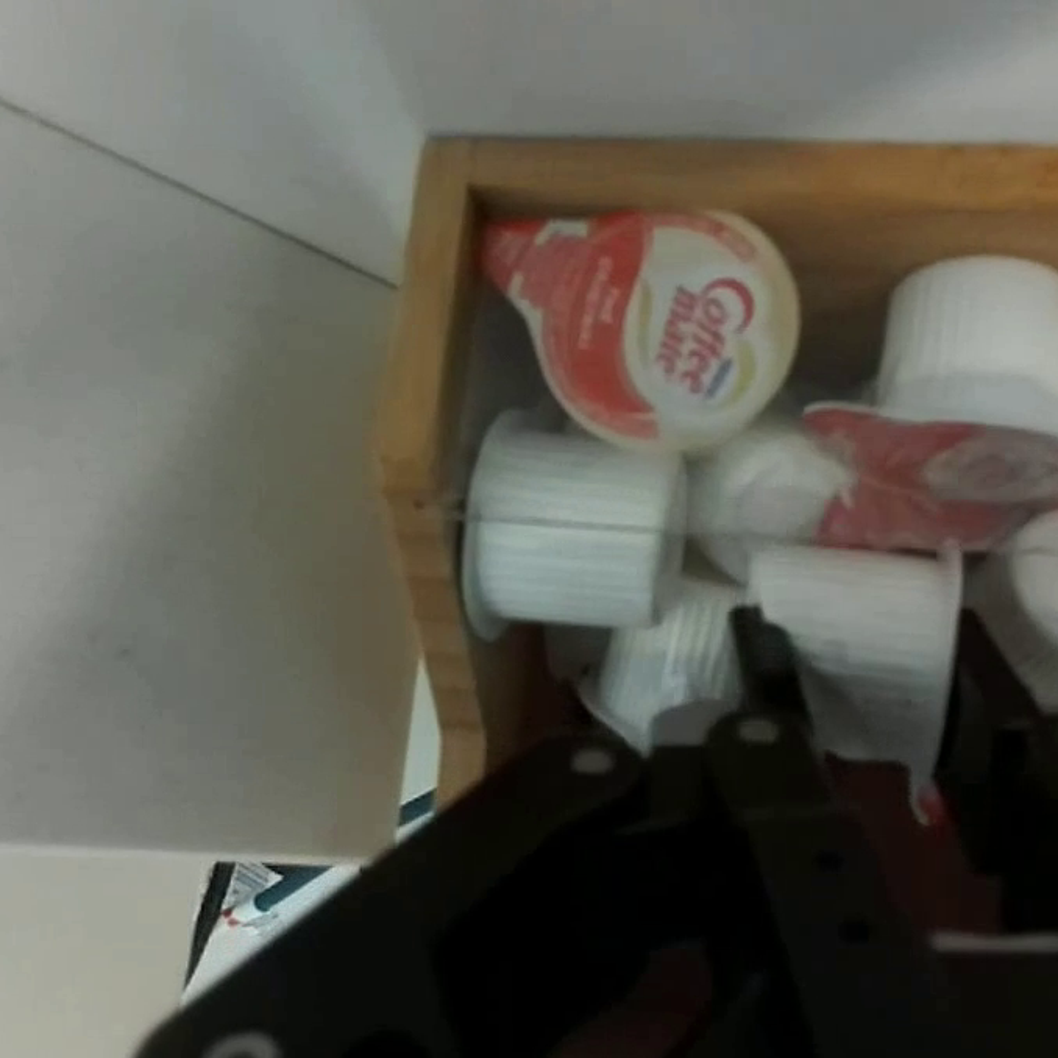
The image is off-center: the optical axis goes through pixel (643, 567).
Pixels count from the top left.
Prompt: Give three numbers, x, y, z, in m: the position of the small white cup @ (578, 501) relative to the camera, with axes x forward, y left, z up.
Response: (0.149, 0.009, 0.008)

